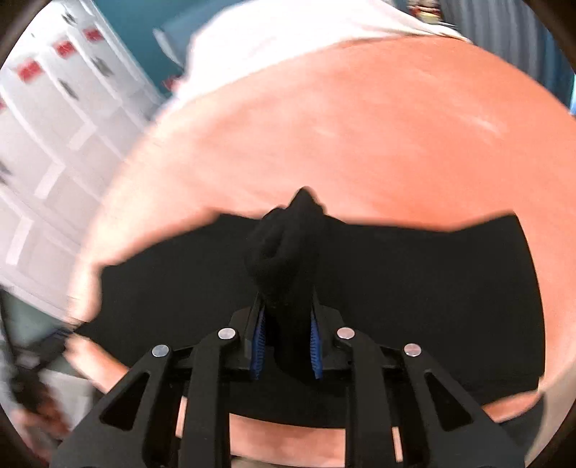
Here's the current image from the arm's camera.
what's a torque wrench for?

It tightens a bolt or nut to a specific torque.

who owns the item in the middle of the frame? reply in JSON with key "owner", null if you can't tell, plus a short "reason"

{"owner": null, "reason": "ownership can't be determined from the photo"}

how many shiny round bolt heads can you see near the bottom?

Four bolt heads

Which one is more distant from the lens: the black pants @ (360, 288) or the point at (313, 90)?

The point at (313, 90).

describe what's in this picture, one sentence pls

A dark two-fingered gripper is at a bunched-up piece of black fabric lying on an orange-pink surface, with a blurry background.

